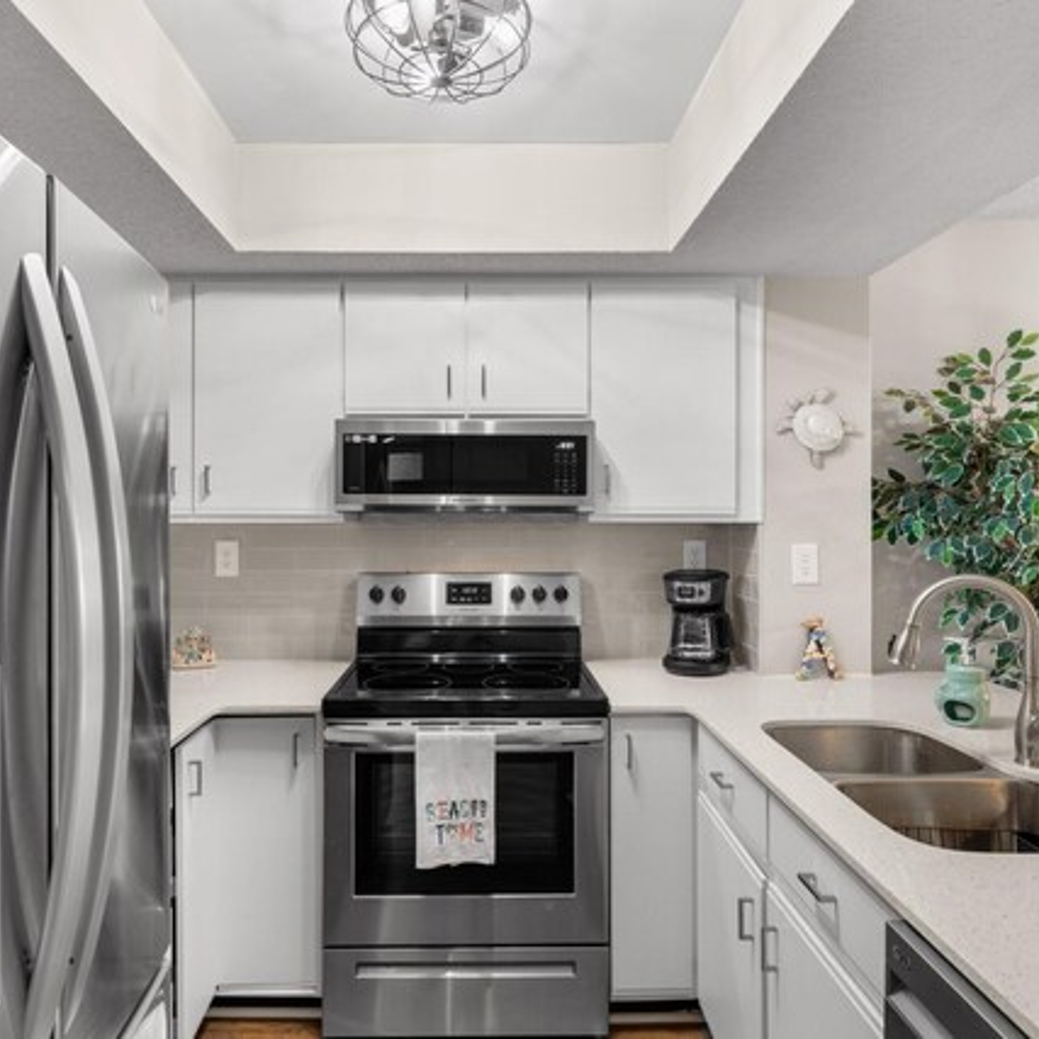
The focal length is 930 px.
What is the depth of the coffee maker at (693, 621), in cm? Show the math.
Edges: (698, 568), (699, 676)
True size: about 33.3 cm
Size in pixels = sqrt((699 - 698)^2 + (676 - 568)^2) = 108 px
Distance = focal length * true size / size in pixels = 930 * 33.3 / 108 = 286.7 cm
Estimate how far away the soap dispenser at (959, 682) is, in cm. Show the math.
Edges: (963, 637), (963, 727)
True size: about 20.8 cm
Size in pixels = 727 - 637 = 90 px
Distance = focal length * true size / size in pixels = 930 * 20.8 / 90 = 214.9 cm
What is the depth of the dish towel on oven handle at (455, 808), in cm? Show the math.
Edges: (454, 729), (454, 866)
True size: about 35.5 cm
Size in pixels = 866 - 729 = 137 px
Distance = focal length * true size / size in pixels = 930 * 35.5 / 137 = 241.0 cm
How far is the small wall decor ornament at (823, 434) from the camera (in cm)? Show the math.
Edges: (793, 400), (841, 451)
True size: about 21.4 cm
Size in pixels = sqrt((841 - 793)^2 + (451 - 400)^2) = 70 px
Distance = focal length * true size / size in pixels = 930 * 21.4 / 70 = 284.3 cm
